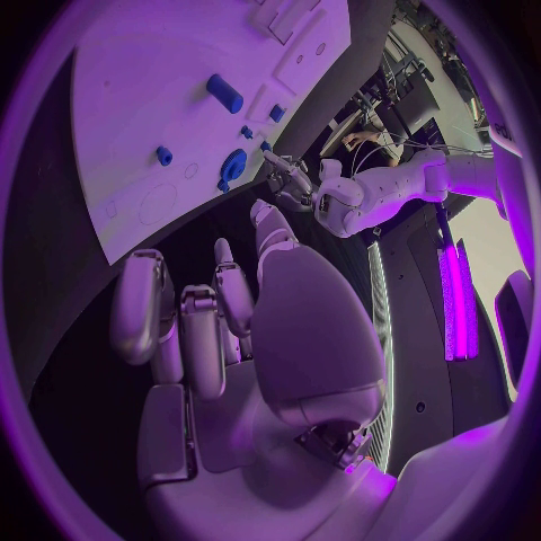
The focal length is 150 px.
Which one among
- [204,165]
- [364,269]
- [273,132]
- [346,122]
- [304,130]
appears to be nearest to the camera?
[204,165]

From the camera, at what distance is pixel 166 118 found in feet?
0.295

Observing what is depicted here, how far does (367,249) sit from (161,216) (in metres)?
3.009

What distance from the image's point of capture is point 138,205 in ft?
0.466

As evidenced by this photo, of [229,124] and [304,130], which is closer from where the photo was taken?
[229,124]

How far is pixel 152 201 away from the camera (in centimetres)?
16.2

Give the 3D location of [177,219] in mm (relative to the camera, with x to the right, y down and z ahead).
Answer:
(-168, -77, 254)

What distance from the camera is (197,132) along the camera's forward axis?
136 millimetres

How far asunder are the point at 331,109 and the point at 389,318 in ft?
5.683

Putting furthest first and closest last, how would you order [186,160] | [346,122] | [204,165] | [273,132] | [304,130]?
[346,122] → [304,130] → [273,132] → [204,165] → [186,160]

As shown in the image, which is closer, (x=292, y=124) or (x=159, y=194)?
(x=159, y=194)

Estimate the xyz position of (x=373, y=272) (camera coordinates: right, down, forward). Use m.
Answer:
(1.635, 0.026, 1.985)

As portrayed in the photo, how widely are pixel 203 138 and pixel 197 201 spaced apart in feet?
0.416

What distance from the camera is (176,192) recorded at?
0.635ft

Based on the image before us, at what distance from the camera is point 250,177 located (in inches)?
15.55

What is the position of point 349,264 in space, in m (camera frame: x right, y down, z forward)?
(0.976, -0.054, 1.623)

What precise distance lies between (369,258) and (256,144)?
8.707 ft

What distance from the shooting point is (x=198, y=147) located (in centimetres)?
16.0

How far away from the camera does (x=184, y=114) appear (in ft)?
0.333

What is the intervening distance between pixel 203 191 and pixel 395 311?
1.960 meters

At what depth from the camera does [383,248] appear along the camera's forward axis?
6.811ft

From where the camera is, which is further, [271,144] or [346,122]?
[346,122]

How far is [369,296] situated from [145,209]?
7.345 ft
